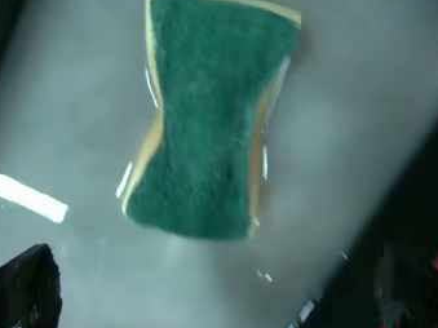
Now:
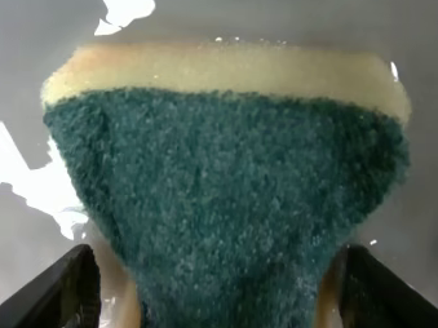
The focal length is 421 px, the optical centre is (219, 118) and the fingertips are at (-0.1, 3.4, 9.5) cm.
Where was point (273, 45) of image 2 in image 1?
out of view
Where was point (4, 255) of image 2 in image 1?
[82, 102]
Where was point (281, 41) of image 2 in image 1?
out of view
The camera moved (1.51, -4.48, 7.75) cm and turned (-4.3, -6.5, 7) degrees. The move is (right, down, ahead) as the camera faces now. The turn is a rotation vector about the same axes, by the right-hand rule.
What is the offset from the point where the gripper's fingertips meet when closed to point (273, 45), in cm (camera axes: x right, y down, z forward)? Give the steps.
In image 1: out of view, so can't triangulate
Depth by eye ≈ 7.8 cm
Right of the camera = (x - centre x) · depth / focal length = (273 - 219) · 7.8 / 421 = 1.0 cm
Down from the camera = (y - centre y) · depth / focal length = (45 - 118) · 7.8 / 421 = -1.4 cm
From the fingertips = (right, down, depth) - fingertips = (1.0, -1.4, 7.8) - (-0.1, 3.4, 9.5) = (1.1, -4.8, -1.7) cm
Would closing now pinch that exact spot? no
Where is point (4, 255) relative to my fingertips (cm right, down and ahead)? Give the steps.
In image 1: (82, 102)
Lens distortion: small
With the camera's turn undone = (82, 102) rotated by (4.3, 6.5, -7) degrees = (130, 85)
Shift in y = 85 - 255 = -170 px
Pixels from centre = 85 - 118 = -33 px
Depth = (focal length · move down - pixels from centre · move ahead) / shift = (421 · (-4.48) - (-33) · 7.75) / (-170) = (-1886.08 - (-255.75)) / (-170) = -1630.33 / (-170) = 9.6 cm
Right of the camera = (x - centre x) · depth / focal length = (4 - 219) · 9.6 / 421 = -4.9 cm
Down from the camera = (y - centre y) · depth / focal length = (255 - 118) · 9.6 / 421 = 3.1 cm
From the fingertips = (right, down, depth) - fingertips = (-4.9, 3.1, 9.6) - (-0.1, 3.4, 9.5) = (-4.8, -0.3, 0.1) cm
Would closing now pinch that exact spot? maybe
